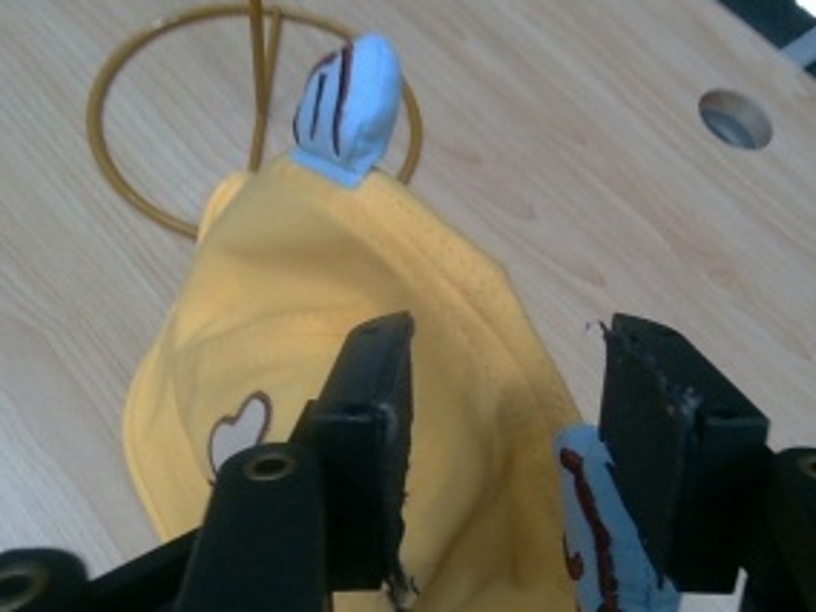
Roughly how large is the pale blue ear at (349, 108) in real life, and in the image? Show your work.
Physical size ≈ 3.5 cm
Endpoints: (325, 175), (376, 35)
Apparent size = sqrt((376 - 325)^2 + (175 - 35)^2) = 149 px
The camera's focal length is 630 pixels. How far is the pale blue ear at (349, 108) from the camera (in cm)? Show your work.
Depth = focal length * physical size / apparent size = 630 * 3.5 / 149 = 14.8 cm
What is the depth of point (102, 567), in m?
0.218
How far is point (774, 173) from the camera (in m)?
0.374
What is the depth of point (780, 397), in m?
0.305
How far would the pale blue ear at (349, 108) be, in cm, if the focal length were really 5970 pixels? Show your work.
Depth = focal length * physical size / apparent size = 5970 * 3.5 / 149 = 140.2 cm
